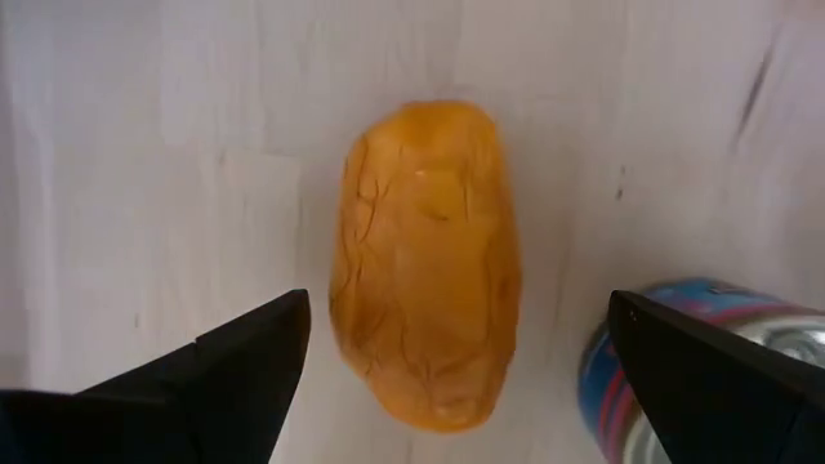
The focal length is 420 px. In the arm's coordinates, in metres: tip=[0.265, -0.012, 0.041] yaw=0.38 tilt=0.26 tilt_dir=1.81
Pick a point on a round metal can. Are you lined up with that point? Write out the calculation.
Round metal can: pixel (777, 324)
Where the gripper would land: (455, 309)
Error right in the picture ≈ 0.086 m
Error up in the picture ≈ -0.004 m
Picture right, in the arm's axes = (cos(yaw), sin(yaw)) = (cos(0.38), sin(0.38)) = (0.929, 0.371)
Picture up, in the arm's axes = (-sin(yaw), cos(yaw)) = (-0.371, 0.929)
Move = error right × picture right + error up × picture up = 0.086 × (0.929, 0.371) + (-0.004) × (-0.371, 0.929) = (0.081, 0.028) m
Goal = tip + move = (0.265, -0.012) + (0.081, 0.028) = (0.346, 0.016) m
Length of the move = √(0.081² + 0.028²) = 0.086 m
Lined up (within 0.02 m)? 0.086 ≥ 0.02, so no
